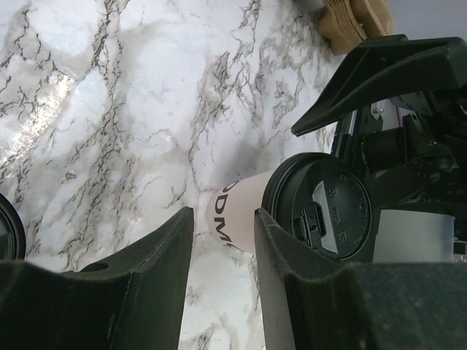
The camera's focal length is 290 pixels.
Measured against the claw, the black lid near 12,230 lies left.
